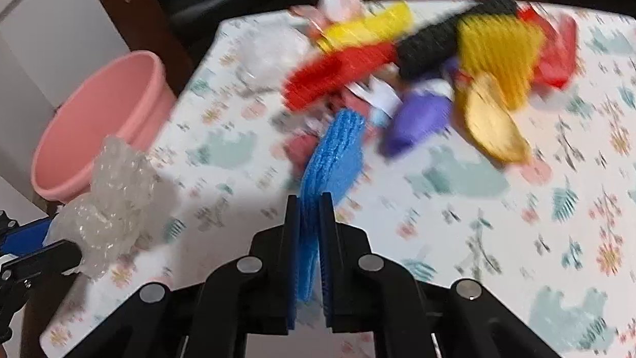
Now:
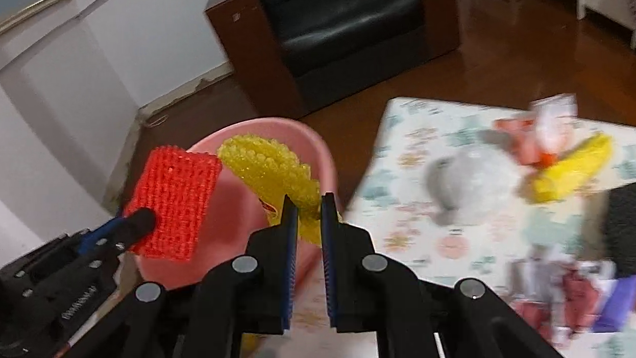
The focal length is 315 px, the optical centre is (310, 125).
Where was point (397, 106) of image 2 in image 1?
[227, 25]
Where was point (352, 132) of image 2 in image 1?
hidden
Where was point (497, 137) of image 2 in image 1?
[301, 25]
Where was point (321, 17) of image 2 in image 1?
out of view
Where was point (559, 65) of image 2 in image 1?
hidden
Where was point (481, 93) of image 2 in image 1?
hidden
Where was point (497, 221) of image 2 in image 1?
hidden
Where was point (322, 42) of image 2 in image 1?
[207, 11]
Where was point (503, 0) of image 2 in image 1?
out of view
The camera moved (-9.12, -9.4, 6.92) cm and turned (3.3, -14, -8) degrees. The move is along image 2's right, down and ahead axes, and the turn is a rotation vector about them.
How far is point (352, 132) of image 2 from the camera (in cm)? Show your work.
In image 1: hidden, so can't triangulate
Depth by eye ≈ 108.6 cm
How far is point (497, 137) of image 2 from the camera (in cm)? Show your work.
In image 1: (301, 25)
Lens distortion: too large to triangulate
Depth by eye ≈ 26.2 cm
